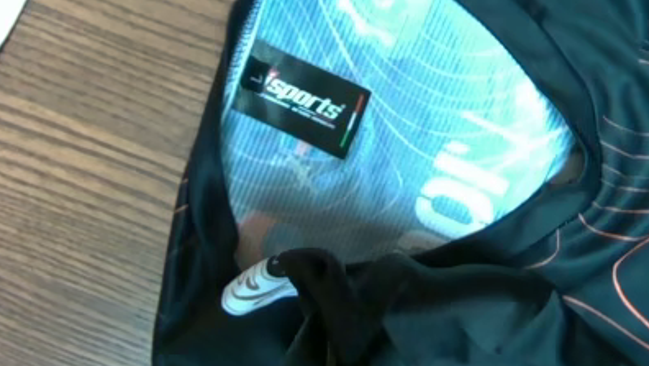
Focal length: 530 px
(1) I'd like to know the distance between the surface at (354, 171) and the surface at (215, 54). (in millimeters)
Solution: Looks like 74 millimeters.
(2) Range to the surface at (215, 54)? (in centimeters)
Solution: The surface at (215, 54) sits about 21.7 centimeters away.
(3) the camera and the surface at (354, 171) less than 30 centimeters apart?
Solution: yes
